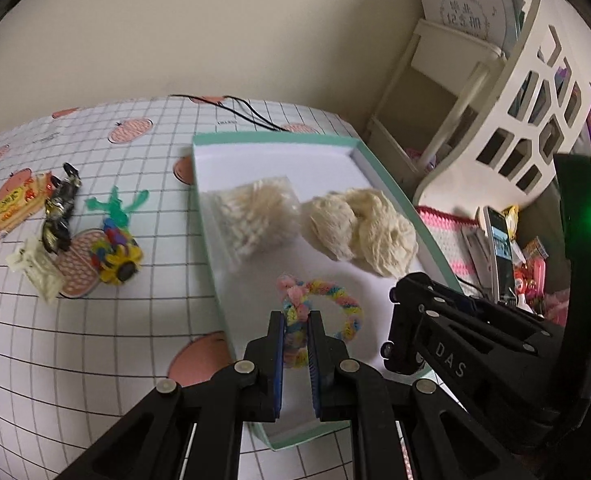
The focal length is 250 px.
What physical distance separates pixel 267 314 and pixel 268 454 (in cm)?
10.1

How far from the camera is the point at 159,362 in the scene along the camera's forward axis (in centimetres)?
13.2

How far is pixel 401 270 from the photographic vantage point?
0.219 m

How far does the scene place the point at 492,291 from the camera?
26.9 cm

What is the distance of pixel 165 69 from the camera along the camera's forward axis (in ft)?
1.068

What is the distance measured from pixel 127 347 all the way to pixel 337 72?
52.8 centimetres

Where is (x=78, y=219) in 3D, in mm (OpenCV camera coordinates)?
(-203, -23, 169)

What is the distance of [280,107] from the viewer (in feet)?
1.293

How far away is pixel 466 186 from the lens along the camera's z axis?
313 millimetres

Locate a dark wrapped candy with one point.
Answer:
(58,214)

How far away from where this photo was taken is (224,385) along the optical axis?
65mm

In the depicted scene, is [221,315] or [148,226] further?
[148,226]

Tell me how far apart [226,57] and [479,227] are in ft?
1.781

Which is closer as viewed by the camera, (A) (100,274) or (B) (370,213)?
(A) (100,274)

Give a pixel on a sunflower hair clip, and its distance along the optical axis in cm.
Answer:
[123,263], 13.9 cm

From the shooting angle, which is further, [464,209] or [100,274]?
[464,209]

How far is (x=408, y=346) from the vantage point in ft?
0.469

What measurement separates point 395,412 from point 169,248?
188mm

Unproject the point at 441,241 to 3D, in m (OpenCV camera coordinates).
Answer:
(0.205, -0.001, 0.311)

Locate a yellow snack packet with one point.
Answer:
[13, 206]

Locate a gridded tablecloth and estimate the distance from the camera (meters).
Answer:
(89, 341), 0.119 meters
